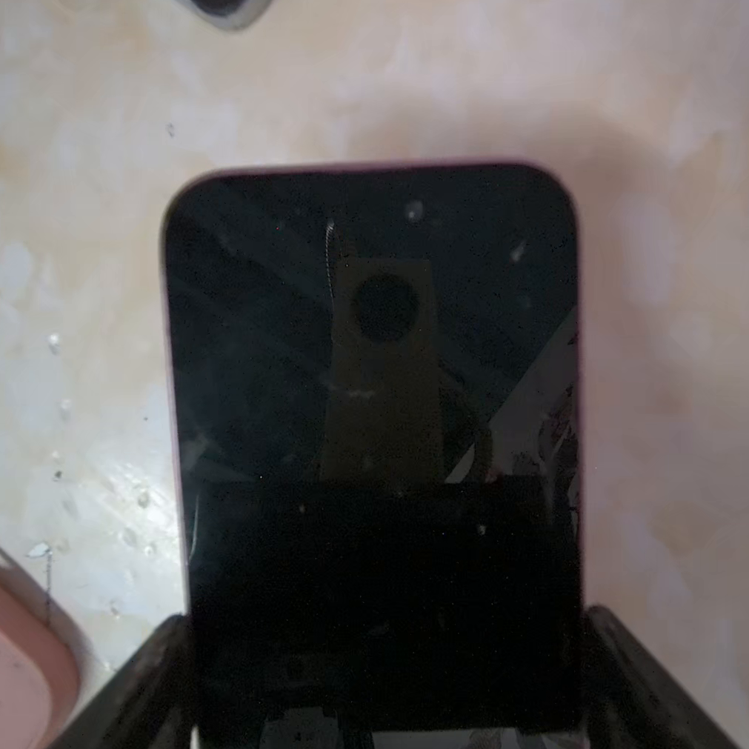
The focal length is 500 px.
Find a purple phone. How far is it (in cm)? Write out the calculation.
Location: (370, 355)
Opposite edges: (182, 498), (578, 486)
Size in the image = sqrt((578 - 182)^2 + (498 - 486)^2) = 396 px
Actual size: about 6.8 cm
Distance = focal length * actual size / size in the image = 500 * 6.8 / 396 = 8.6 cm
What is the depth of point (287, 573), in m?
0.085
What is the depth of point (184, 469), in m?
0.085
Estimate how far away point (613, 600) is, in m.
0.118
